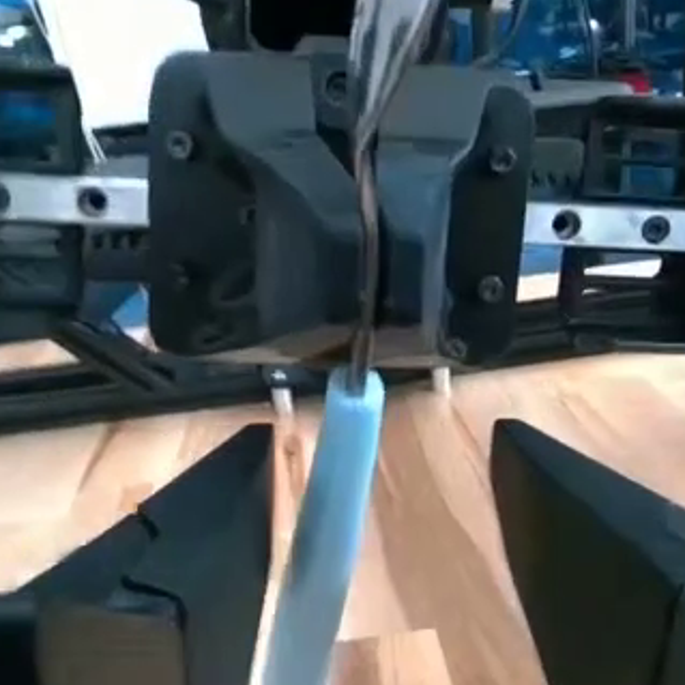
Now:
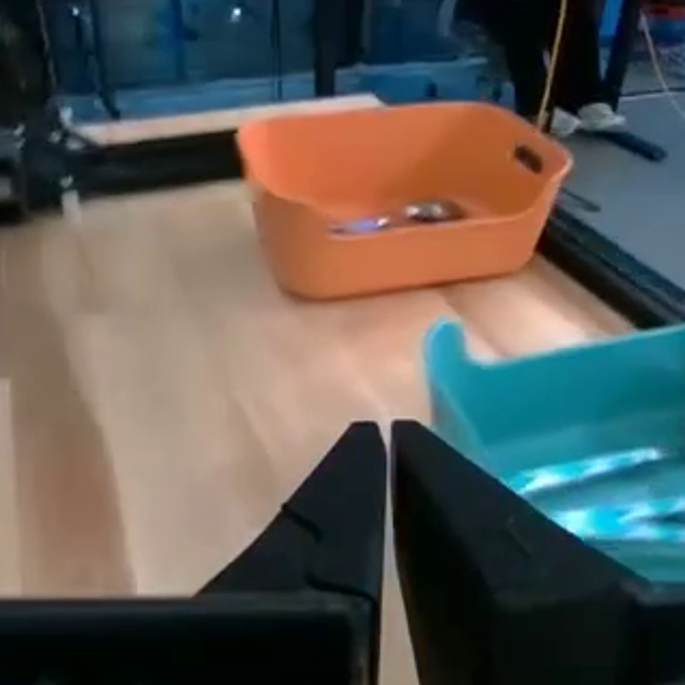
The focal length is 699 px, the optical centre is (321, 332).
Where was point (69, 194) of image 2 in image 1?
[442, 368]
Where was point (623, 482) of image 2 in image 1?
out of view
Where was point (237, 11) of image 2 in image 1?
hidden
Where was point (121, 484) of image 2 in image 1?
out of view
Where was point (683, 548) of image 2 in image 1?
out of view
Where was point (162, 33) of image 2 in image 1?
hidden
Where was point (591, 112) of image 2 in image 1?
out of view
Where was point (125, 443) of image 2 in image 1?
out of view
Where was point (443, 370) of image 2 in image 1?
out of view
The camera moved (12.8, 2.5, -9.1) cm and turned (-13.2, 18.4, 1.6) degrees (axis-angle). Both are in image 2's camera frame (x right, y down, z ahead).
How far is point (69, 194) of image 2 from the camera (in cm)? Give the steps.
In image 1: (442, 368)
Lens distortion: small
Corrected for the turn = (442, 368) rotated by (13.2, -18.4, -1.6) degrees = (213, 204)
Disparity in x = 213 - 69 = 144 px
Pixels from centre = 213 - 321 = -108 px
Depth = (focal length * move right - pixels from centre * move ahead) / disparity = (699 * 12.8 - (-108) * (-9.1)) / 144 = (8947.2 - 982.8) / 144 = 7964.4 / 144 = 55.3 cm
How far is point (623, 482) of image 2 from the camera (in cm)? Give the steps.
In image 1: out of view, so can't triangulate
Estimated depth ~ 32.6 cm
